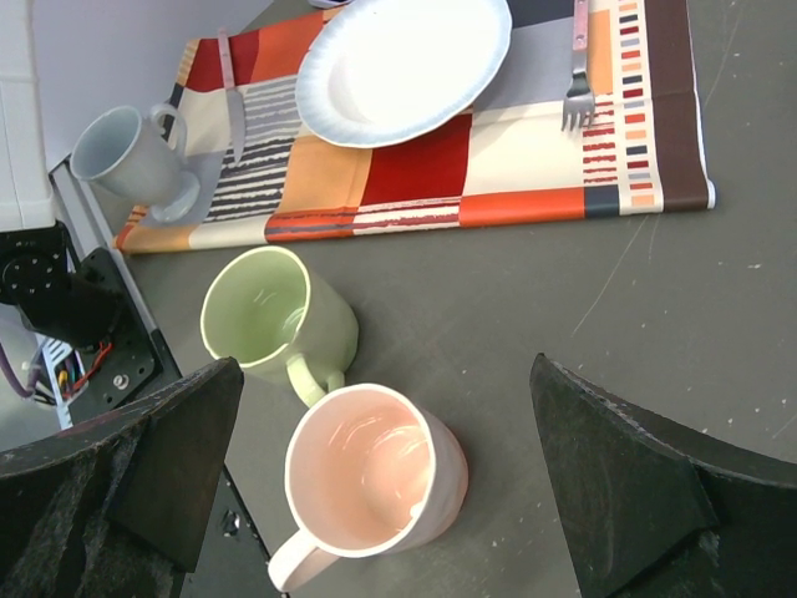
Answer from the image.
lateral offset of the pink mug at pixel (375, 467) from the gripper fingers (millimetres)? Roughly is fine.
12 millimetres to the left
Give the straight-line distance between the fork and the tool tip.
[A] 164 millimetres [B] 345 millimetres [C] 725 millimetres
B
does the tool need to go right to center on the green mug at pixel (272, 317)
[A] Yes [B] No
B
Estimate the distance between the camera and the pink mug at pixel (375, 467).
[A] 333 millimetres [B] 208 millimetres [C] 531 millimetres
A
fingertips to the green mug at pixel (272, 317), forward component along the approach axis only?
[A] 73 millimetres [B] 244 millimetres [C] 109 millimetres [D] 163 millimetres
D
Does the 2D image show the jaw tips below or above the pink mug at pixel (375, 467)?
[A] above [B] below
A
